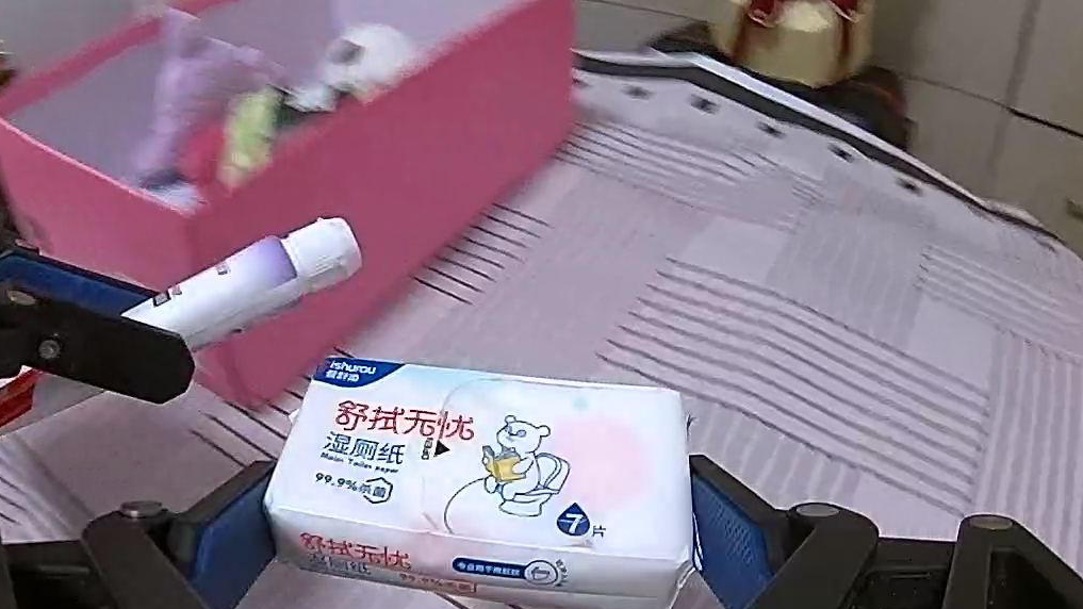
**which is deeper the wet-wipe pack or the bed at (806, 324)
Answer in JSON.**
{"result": "bed"}

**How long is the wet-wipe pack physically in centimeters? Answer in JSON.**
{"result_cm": 7.1}

